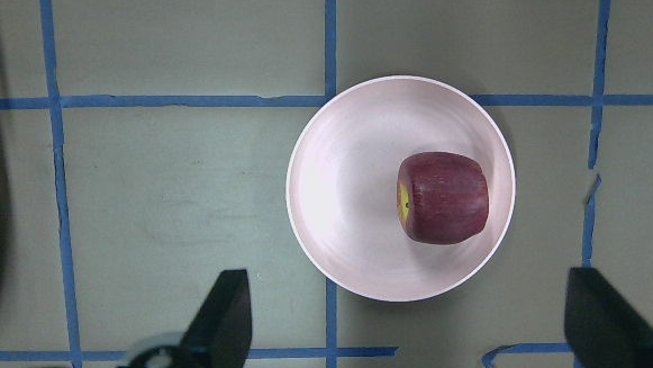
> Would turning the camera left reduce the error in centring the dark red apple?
no
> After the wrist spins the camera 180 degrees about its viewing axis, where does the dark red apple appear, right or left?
left
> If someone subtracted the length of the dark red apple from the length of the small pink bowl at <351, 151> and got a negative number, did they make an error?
yes
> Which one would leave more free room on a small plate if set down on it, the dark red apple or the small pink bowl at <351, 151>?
the dark red apple
